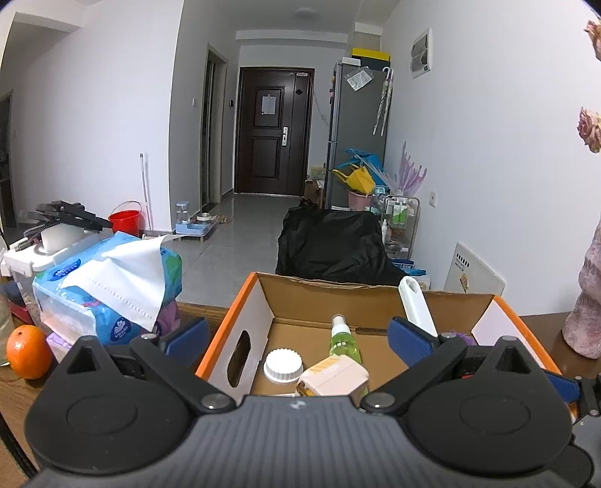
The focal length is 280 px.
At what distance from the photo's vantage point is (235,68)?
3.603m

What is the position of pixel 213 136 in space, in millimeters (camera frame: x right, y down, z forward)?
(-1141, -1510, 3408)

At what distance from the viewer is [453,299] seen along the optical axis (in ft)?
1.049

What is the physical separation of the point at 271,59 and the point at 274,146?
145.9 centimetres

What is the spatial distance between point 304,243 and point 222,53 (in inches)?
128.03

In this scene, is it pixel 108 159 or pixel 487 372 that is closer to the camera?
pixel 487 372

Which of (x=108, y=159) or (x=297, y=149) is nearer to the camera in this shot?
(x=108, y=159)

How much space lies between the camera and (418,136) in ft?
5.789

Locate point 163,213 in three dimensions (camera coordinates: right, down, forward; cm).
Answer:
(-125.4, -34.2, 237.3)

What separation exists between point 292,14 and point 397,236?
127.20 inches

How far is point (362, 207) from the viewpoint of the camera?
7.483 ft

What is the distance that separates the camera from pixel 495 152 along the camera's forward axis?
0.918 metres

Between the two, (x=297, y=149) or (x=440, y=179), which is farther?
(x=297, y=149)

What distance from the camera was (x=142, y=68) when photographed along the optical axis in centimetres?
183.2

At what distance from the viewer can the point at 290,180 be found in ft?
14.521

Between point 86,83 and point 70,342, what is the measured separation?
3.075 metres

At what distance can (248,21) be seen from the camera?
117.02 inches

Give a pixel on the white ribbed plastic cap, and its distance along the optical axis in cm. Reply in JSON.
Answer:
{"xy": [283, 365], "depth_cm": 26.6}

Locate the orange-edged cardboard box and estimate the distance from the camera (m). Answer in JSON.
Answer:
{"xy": [240, 300], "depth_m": 0.272}
